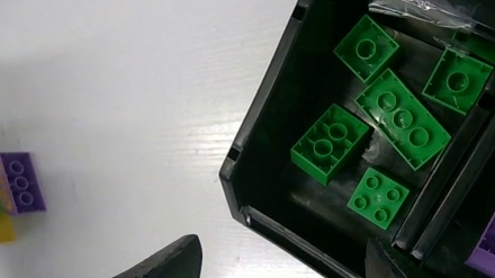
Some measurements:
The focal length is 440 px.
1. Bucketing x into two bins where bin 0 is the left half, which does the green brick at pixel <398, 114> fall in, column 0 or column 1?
column 1
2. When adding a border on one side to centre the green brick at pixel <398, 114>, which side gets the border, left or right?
right
